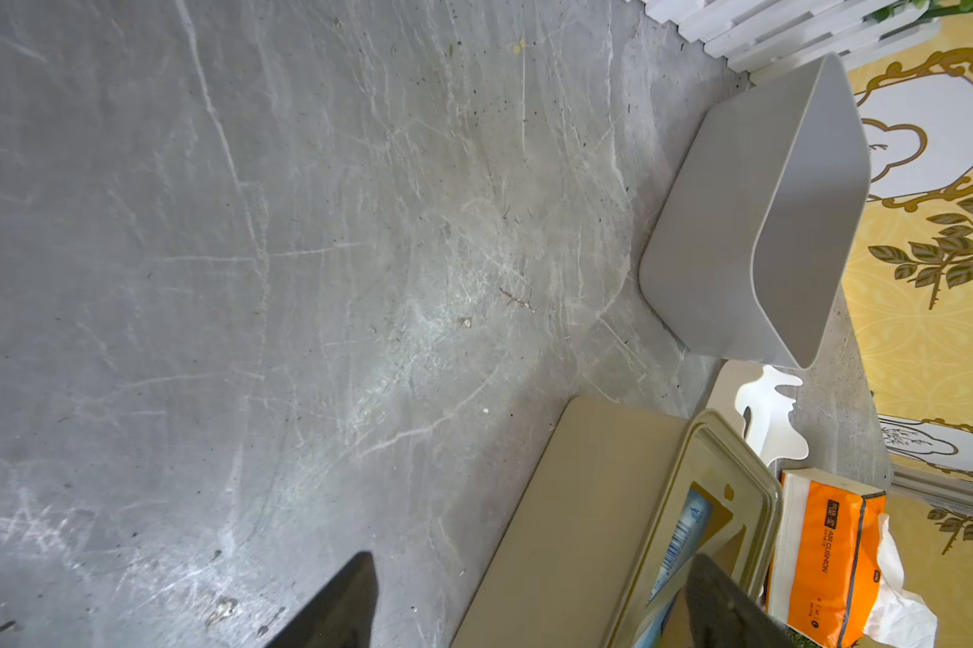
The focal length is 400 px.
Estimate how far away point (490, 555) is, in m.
0.247
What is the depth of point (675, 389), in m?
0.343
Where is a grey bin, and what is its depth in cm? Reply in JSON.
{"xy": [724, 217], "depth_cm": 25.5}
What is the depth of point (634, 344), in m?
0.308
